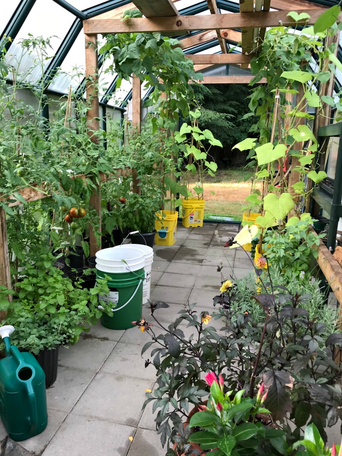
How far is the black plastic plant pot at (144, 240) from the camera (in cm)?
432.8
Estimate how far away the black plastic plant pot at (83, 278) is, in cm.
292.2
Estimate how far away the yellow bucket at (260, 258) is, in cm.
339.8
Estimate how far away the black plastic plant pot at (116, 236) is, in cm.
423.0
